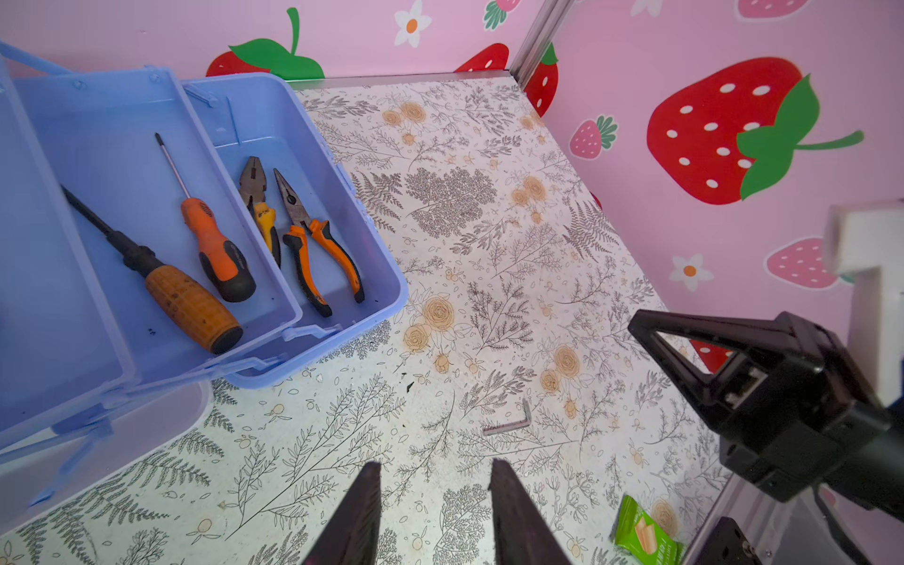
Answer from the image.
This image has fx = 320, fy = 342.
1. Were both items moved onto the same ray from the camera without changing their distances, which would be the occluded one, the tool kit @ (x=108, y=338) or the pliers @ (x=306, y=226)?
the pliers
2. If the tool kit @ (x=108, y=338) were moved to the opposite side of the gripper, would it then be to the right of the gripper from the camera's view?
yes
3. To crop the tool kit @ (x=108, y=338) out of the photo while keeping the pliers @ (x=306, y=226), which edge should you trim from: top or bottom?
bottom
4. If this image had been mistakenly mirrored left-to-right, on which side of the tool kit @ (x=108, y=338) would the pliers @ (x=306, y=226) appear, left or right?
left
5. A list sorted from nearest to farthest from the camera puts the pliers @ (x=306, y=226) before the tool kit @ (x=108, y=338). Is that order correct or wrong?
wrong
